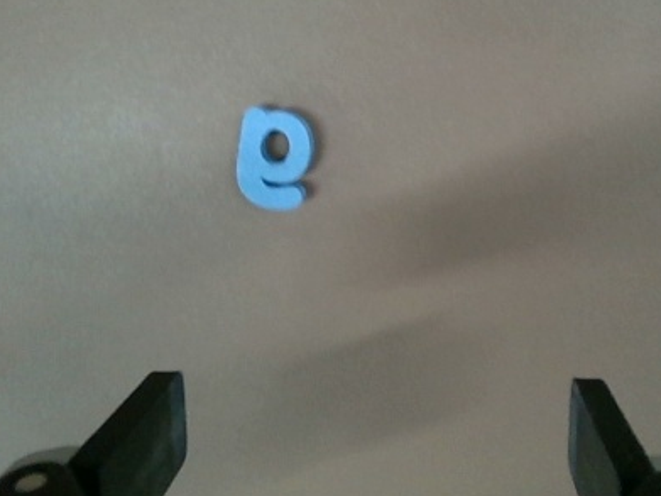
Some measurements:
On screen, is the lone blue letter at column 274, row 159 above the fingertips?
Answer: yes
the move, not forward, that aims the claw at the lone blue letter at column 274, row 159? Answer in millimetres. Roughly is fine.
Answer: left: 39 and up: 57
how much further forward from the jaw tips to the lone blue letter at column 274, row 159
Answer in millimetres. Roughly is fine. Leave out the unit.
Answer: 64
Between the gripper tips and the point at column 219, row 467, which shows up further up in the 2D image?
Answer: the gripper tips
